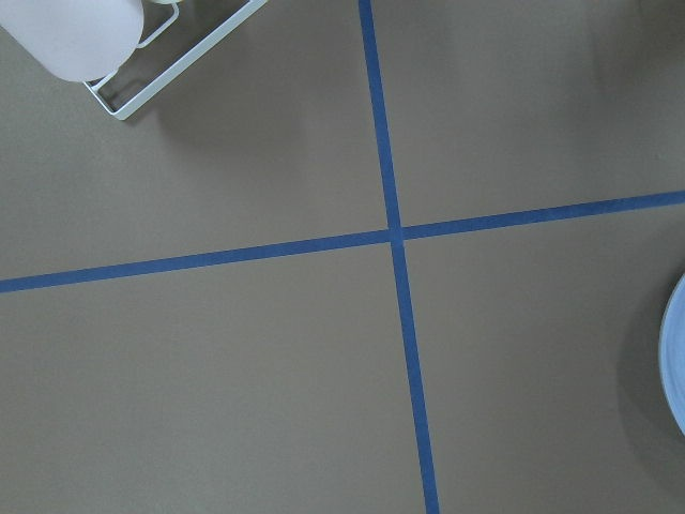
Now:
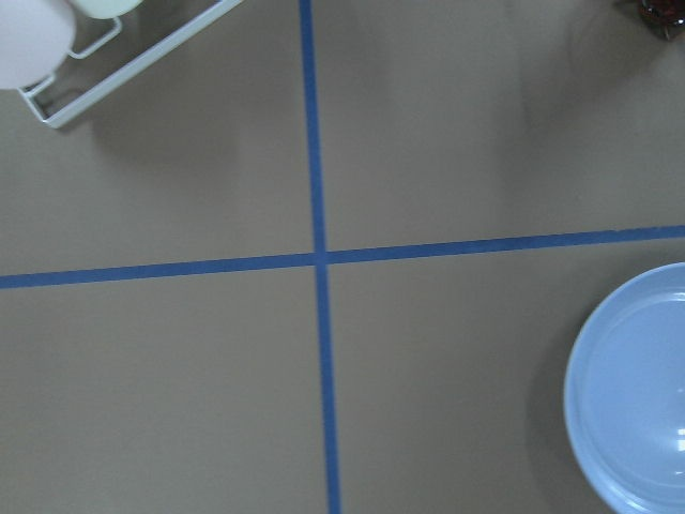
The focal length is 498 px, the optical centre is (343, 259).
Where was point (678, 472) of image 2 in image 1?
out of view
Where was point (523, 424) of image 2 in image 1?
[614, 392]
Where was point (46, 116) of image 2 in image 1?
[113, 108]
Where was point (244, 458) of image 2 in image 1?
[331, 438]
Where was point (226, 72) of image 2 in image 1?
[287, 51]
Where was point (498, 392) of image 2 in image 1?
[586, 361]
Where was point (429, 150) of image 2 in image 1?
[501, 117]
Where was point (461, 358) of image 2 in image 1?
[546, 328]
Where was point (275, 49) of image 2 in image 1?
[335, 24]
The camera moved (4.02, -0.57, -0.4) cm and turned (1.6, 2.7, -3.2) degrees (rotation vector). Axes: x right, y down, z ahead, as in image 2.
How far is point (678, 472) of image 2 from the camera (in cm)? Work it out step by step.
In image 1: out of view, so can't triangulate
Depth by eye ≈ 37.1 cm
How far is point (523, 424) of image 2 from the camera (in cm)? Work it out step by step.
In image 1: (614, 392)
Lens distortion: small
Without the rotation = (614, 392) rotated by (-1.6, -2.7, 3.2) degrees = (578, 418)
Disparity in x = 578 - 523 = 55 px
Pixels from centre = 578 - 343 = 235 px
Depth = (focal length × move right - pixels from centre × move ahead) / disparity = (498 × 4.02 - 235 × (-0.4)) / 55 = (2001.96 - (-94)) / 55 = 2095.96 / 55 = 38.1 cm
